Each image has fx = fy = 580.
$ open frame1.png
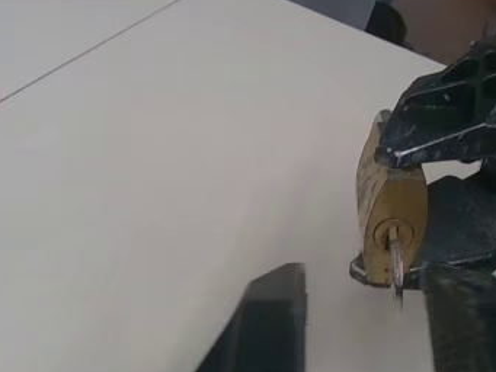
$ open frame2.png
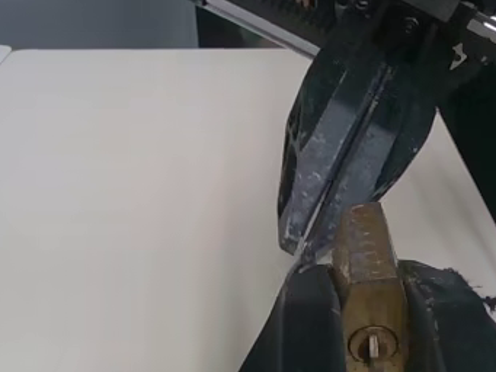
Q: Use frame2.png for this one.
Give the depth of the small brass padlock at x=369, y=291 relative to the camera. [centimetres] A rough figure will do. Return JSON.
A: {"estimate_cm": 8}
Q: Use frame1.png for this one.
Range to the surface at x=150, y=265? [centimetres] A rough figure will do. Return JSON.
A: {"estimate_cm": 28}
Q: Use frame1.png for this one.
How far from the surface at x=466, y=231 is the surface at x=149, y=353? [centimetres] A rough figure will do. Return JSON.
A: {"estimate_cm": 15}
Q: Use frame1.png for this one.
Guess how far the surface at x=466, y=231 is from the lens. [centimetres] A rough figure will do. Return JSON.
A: {"estimate_cm": 15}
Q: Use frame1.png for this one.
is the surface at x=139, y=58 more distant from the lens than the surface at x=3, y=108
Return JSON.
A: {"estimate": true}
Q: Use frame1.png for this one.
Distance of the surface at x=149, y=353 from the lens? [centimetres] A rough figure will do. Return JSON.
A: {"estimate_cm": 24}
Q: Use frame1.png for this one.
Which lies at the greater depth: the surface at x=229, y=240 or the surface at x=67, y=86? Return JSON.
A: {"estimate": "surface at x=67, y=86"}
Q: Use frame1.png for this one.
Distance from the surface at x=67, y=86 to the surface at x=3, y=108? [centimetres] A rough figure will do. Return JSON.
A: {"estimate_cm": 5}
